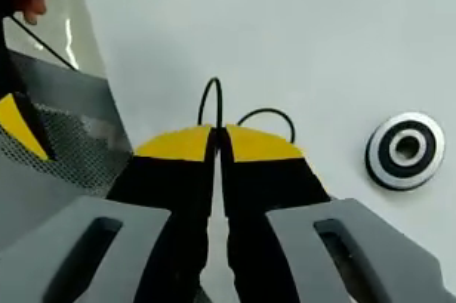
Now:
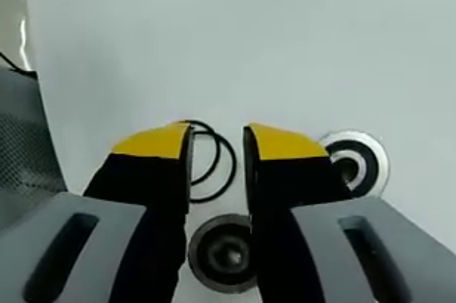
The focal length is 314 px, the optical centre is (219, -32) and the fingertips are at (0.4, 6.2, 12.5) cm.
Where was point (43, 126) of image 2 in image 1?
[119, 127]
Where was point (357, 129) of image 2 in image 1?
[418, 110]
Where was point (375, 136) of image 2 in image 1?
[433, 117]
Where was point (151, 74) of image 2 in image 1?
[227, 70]
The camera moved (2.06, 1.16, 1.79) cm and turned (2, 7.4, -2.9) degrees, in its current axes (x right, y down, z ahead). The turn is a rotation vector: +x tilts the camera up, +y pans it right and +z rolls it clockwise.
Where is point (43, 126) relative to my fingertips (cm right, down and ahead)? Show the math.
Same point in image 1: (119, 127)
Lens distortion: too large to triangulate
Estimated depth: about 22.5 cm
Right of the camera: about -15.9 cm
Down from the camera: about 14.3 cm
From the fingertips = (right, down, depth) - fingertips = (-15.9, 14.3, 22.5) - (0.4, 6.2, 12.5) = (-16.3, 8.1, 10.0) cm
Between the fingers? no
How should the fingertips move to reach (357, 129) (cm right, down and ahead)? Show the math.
Same point in image 1: (418, 110)
Lens distortion: too large to triangulate
Estimated depth: about 13.9 cm
Right of the camera: about 7.3 cm
Down from the camera: about 8.5 cm
From the fingertips = (right, down, depth) - fingertips = (7.3, 8.5, 13.9) - (0.4, 6.2, 12.5) = (6.9, 2.3, 1.4) cm
Between the fingers? no
